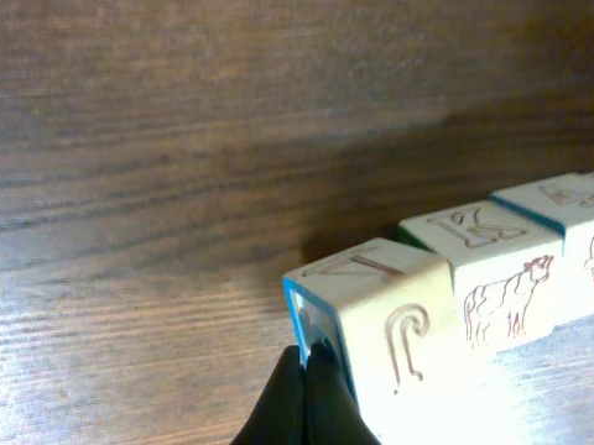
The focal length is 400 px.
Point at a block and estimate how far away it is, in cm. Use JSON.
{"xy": [501, 251], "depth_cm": 9.4}
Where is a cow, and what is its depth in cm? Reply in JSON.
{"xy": [499, 300], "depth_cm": 9.7}
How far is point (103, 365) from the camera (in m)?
0.11
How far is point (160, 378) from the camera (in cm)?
11.6
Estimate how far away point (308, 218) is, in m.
0.11
